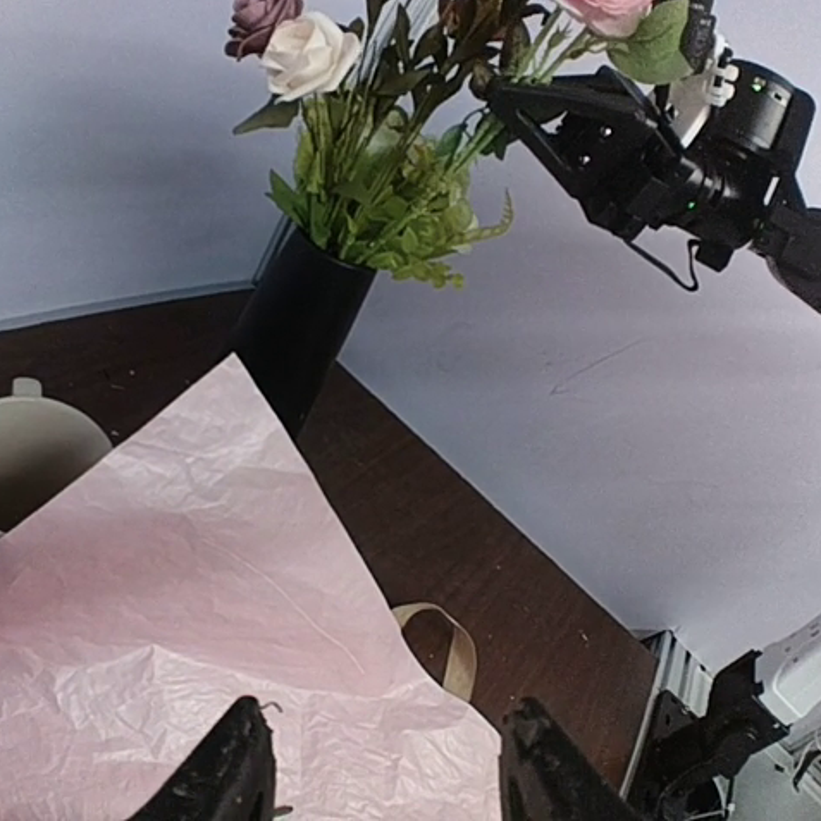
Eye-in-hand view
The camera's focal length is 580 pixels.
The camera sees the paper near (54, 665) at a depth of 28.1 centimeters.
In this image, the paper near (54, 665) sits on the gripper's left.
Measured at the fingertips, my distance to the black vase near (288, 338) is 36.9 centimeters.
The range from the camera to the beige ribbon near (460, 673) is 44.9 centimeters.
In the left-right direction, the beige ribbon near (460, 673) is displaced from the claw by 6.2 centimeters right.
